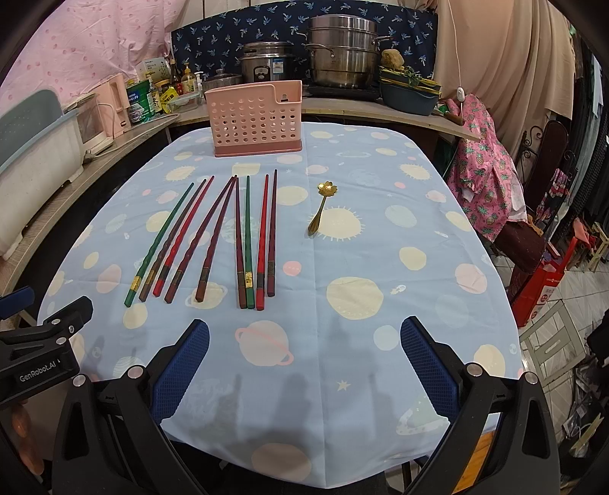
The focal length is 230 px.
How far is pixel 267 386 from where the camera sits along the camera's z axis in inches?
6.55

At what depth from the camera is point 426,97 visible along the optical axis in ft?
1.962

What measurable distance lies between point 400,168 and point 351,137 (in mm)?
171

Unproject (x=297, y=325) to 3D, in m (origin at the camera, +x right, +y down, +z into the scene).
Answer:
(-0.008, 0.062, 0.204)

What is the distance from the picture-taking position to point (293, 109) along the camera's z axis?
38.9 centimetres

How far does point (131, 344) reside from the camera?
0.178 meters

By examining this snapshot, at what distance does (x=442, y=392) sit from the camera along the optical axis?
0.065 metres

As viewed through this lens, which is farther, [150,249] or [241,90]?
[241,90]

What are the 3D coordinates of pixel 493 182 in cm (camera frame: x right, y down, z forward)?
(75.3, -29.4, 69.0)

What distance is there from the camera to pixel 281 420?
0.148 m

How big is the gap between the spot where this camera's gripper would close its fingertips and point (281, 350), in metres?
0.076

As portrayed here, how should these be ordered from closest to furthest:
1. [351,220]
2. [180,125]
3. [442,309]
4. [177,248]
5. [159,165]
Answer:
1. [442,309]
2. [177,248]
3. [351,220]
4. [159,165]
5. [180,125]

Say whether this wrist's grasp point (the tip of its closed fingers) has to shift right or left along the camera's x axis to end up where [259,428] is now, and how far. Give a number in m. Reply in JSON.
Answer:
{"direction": "left", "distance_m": 0.036}

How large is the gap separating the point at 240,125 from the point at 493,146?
3.156 ft

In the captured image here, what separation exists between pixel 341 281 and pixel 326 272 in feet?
0.063

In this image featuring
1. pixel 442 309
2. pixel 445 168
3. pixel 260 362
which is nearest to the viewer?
pixel 260 362

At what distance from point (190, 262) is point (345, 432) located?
0.234 meters

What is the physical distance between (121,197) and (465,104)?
1.304m

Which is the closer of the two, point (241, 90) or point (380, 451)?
point (380, 451)

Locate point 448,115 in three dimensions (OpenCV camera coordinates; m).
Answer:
(0.577, -0.567, 0.705)

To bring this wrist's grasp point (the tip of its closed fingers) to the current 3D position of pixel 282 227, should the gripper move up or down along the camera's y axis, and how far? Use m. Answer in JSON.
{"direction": "up", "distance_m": 0.072}

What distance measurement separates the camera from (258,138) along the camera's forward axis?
1.385ft

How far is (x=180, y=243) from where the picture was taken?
27.1 centimetres

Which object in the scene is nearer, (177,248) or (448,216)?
(177,248)

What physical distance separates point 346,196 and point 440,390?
30.3 cm

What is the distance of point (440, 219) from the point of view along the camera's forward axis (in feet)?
1.015

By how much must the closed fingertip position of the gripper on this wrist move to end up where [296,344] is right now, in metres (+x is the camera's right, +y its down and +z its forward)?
(-0.009, 0.039, 0.063)
